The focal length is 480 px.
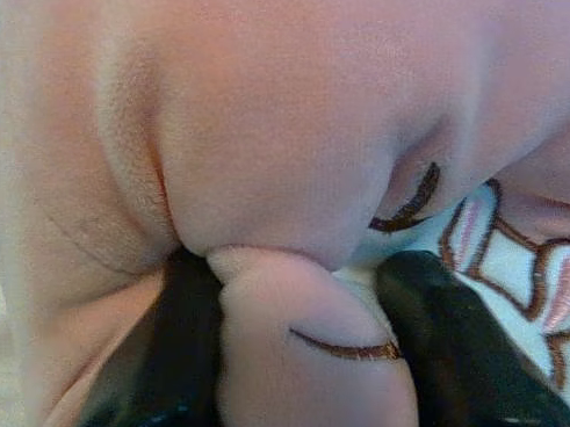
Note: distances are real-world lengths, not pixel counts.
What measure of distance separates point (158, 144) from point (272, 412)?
41mm

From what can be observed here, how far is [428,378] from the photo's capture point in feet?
0.225

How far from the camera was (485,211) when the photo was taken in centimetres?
10.3

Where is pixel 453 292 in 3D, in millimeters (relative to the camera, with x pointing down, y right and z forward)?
(13, 27, 78)

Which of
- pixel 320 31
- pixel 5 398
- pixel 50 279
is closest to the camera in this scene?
pixel 320 31

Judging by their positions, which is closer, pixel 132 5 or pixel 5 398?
pixel 132 5

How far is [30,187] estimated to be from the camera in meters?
0.079

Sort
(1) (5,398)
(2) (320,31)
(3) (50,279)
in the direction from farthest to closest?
1. (1) (5,398)
2. (3) (50,279)
3. (2) (320,31)

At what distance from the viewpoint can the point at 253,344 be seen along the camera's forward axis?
2.66 inches

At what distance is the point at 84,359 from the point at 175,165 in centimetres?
4.3

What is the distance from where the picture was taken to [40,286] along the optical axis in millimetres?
86

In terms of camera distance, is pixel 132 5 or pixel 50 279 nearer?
pixel 132 5

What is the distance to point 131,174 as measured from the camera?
0.074 metres

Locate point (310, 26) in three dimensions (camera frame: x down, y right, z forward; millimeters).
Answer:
(-24, 3, 62)

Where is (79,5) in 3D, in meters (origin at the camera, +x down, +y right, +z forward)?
(-0.029, -0.029, 0.066)

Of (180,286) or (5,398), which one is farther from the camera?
(5,398)

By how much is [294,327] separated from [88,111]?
4.4 cm

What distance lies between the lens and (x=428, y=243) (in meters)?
0.102

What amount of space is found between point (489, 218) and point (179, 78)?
2.88 inches

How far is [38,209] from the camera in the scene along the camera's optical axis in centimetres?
8.1

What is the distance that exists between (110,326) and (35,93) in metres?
0.042

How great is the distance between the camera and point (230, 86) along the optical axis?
0.063 meters

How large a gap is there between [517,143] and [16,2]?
0.081m
